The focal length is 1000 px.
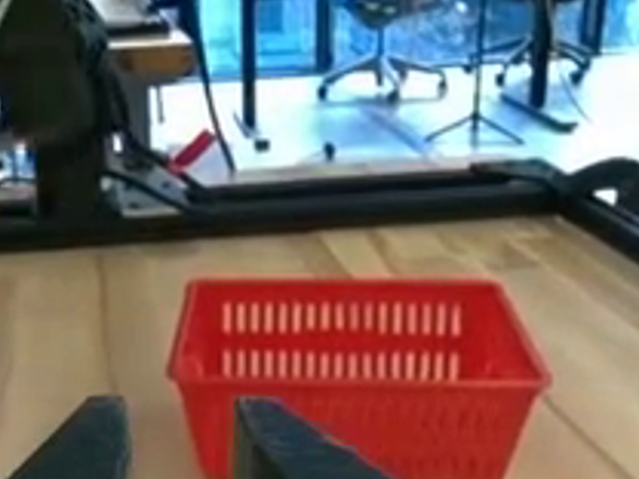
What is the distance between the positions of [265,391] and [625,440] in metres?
0.175

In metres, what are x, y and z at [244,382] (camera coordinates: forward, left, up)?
(0.408, 0.031, -0.058)

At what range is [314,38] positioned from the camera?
443.4cm

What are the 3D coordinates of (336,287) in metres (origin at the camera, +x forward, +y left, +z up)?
(0.509, -0.006, -0.024)

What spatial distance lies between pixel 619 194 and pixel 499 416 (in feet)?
1.397

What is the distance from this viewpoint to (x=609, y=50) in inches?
185.15

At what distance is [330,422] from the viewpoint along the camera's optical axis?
0.415 meters

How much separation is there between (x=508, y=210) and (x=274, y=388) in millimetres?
426

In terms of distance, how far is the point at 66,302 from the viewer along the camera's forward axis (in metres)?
0.628

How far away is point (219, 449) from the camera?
424mm

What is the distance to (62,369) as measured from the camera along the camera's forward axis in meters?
0.534

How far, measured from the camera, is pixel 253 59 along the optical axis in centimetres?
434.4

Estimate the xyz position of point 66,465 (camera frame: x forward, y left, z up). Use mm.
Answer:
(84, 22, -19)

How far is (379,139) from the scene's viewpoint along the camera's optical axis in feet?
13.333

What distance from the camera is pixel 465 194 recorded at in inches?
31.35

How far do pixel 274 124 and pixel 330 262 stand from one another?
3588mm
